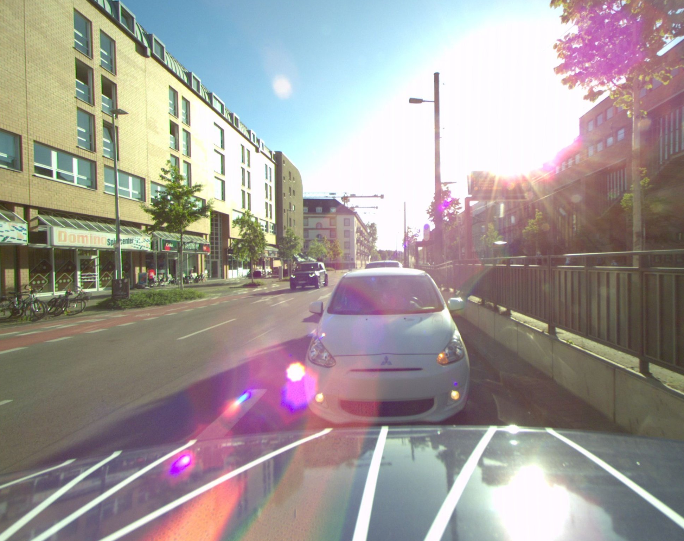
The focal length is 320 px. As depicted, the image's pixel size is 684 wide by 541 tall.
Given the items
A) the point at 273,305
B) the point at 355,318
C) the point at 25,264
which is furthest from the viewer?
the point at 25,264

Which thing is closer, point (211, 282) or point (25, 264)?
point (25, 264)

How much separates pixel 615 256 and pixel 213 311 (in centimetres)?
4277

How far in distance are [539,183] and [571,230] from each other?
11.8 meters

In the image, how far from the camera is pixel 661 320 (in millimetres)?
2005

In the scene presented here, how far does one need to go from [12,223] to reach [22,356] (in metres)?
12.7

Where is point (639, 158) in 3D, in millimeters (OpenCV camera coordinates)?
(3711, -1392, 3490)

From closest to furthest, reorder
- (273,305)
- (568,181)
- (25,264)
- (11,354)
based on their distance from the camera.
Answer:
(11,354)
(273,305)
(25,264)
(568,181)

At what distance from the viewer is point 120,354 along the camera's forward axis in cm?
728

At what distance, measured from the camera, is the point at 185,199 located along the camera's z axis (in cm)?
1986

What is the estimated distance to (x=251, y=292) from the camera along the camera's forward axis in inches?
919

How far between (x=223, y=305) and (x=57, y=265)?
37.1 feet

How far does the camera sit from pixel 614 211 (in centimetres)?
3628

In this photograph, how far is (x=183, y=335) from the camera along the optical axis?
907 cm

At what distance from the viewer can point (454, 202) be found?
1671cm

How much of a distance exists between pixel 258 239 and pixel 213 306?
13910 mm

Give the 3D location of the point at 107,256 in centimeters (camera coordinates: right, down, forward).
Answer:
(-1508, -91, 2344)

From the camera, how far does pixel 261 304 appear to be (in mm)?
15108

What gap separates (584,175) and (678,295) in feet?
164

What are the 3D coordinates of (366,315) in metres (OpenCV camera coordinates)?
(0.42, 0.68, 4.88)

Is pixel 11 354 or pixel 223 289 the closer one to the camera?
pixel 11 354

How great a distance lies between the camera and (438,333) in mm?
3257

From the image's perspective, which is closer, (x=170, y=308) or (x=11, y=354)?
(x=11, y=354)
